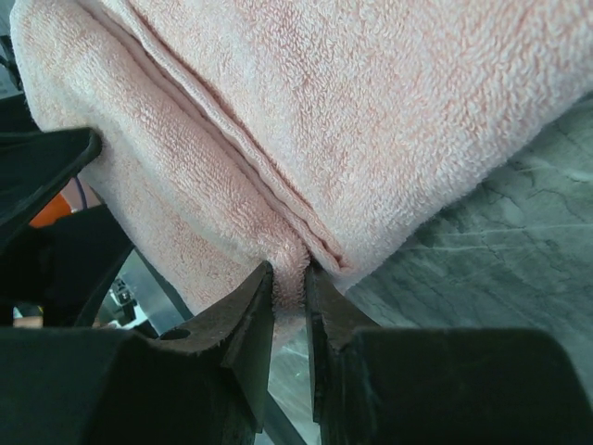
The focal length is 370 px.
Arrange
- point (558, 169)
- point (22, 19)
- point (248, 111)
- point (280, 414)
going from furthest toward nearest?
point (280, 414)
point (22, 19)
point (248, 111)
point (558, 169)

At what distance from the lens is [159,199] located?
0.525 feet

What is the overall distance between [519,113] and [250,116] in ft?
0.282

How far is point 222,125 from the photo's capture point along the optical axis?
0.137 metres

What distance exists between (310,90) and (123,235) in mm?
164

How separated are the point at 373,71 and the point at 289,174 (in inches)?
1.86

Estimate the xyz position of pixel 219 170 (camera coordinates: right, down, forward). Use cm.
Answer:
(-3.1, -1.9, 13.4)

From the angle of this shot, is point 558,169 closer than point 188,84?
Yes

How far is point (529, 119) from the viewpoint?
0.073 m

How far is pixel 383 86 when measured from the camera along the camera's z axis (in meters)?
0.092

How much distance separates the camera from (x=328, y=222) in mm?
121

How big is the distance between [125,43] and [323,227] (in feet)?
0.366

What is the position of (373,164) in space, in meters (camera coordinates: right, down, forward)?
(0.019, -0.016, 0.101)

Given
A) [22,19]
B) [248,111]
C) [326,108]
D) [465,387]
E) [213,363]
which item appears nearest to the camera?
[465,387]

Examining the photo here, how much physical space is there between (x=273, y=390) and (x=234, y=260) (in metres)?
0.232

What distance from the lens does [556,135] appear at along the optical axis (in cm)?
7.5

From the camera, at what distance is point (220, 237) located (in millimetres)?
137

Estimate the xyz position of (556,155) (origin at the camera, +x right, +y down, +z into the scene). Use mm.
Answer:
(54, -14, 76)

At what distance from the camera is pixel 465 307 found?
0.379 ft

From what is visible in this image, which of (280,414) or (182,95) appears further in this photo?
(280,414)

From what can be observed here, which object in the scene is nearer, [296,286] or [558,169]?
[558,169]

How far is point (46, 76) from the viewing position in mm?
158
